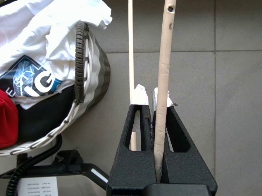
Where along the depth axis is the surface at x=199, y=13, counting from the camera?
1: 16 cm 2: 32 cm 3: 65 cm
3
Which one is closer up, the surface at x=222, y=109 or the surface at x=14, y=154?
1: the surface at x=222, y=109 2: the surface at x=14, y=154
2
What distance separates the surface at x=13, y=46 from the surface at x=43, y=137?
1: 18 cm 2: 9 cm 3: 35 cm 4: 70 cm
1
